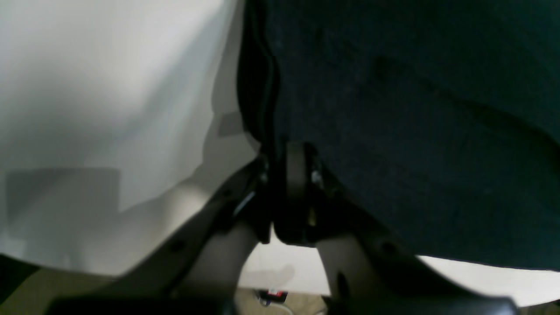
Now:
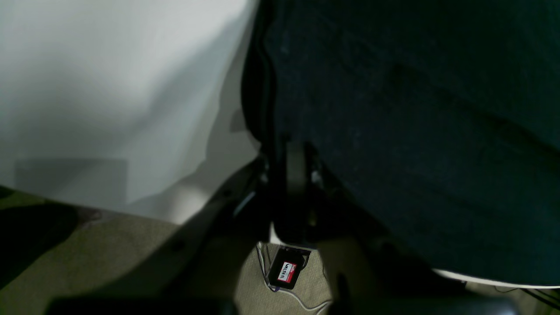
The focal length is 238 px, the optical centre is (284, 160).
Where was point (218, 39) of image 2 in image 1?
[157, 88]
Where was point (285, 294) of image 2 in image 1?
[276, 308]
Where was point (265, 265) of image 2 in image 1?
hidden
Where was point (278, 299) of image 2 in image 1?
[271, 313]
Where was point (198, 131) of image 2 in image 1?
[144, 178]
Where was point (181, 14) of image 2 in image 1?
[115, 67]
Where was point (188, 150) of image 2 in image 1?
[135, 198]
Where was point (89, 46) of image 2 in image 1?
[19, 106]
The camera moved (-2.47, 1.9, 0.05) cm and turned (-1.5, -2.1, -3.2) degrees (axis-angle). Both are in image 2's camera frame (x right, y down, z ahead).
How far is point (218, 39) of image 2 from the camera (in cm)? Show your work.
Same point in image 1: (157, 88)
Lens distortion: small
Without the rotation = (157, 88) rotated by (1.5, 2.1, 3.2) degrees = (171, 76)
Shift in x = 171 - 218 = -47 px
Pixels from centre = 171 - 284 = -113 px
Depth = (focal length * move right - pixels from centre * move ahead) / shift = (238 * (-2.47) - (-113) * 0.05) / (-47) = (-587.86 - (-5.65)) / (-47) = -582.21 / (-47) = 12.4 cm
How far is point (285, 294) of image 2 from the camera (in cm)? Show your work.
Same point in image 1: (276, 308)
Lens distortion: small
Without the rotation = (276, 308) rotated by (1.5, 2.1, 3.2) degrees = (277, 299)
Shift in x = 277 - 285 = -8 px, too small to triangulate
Depth: about 97.0 cm
